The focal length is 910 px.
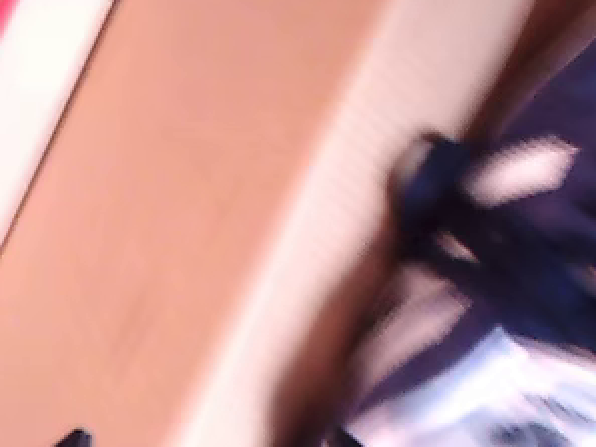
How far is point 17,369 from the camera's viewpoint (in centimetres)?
30.7

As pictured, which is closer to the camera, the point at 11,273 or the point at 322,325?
the point at 322,325

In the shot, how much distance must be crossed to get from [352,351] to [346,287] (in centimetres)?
2.2

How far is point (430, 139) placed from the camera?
25.5 cm

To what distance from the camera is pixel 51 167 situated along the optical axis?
359mm

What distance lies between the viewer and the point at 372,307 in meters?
0.262

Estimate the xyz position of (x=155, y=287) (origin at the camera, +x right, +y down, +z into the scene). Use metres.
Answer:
(-0.040, 0.018, 0.253)

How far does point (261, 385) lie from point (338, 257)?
0.039 meters

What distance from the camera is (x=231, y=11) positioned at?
0.295 m

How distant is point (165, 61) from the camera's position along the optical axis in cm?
31.9

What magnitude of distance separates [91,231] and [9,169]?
0.234ft

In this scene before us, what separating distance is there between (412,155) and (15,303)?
16.7cm

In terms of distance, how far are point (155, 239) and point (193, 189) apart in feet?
0.063

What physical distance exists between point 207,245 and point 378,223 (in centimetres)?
4.7

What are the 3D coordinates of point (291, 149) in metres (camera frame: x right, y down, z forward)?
(-0.002, -0.019, 0.230)

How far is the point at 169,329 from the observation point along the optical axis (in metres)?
0.237

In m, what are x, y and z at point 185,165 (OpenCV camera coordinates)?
(-0.033, -0.017, 0.271)

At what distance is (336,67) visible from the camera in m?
0.231

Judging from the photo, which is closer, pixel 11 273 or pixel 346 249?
pixel 346 249

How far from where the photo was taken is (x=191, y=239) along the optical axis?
0.817ft
